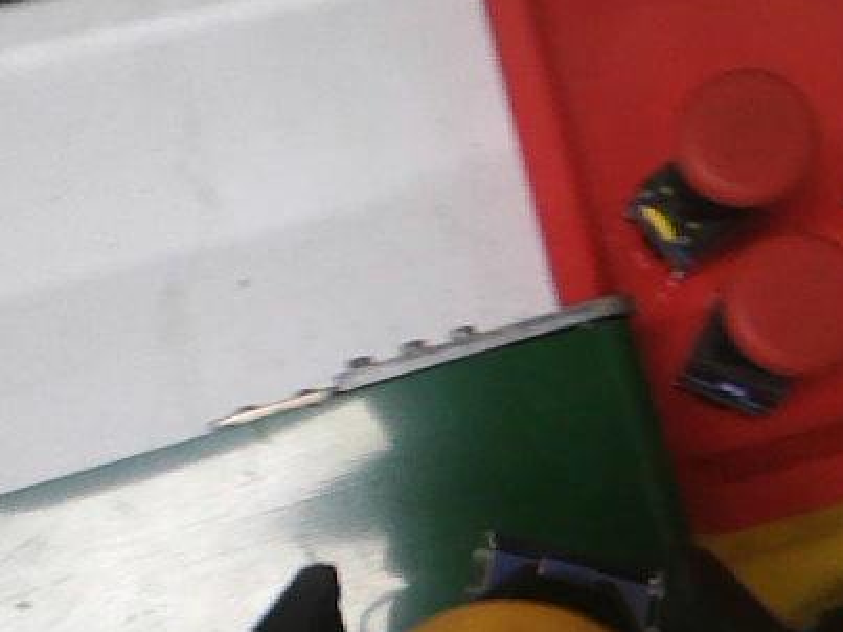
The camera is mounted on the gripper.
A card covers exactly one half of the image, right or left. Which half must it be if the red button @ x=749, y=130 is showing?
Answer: left
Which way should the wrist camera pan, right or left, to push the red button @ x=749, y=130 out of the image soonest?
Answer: left
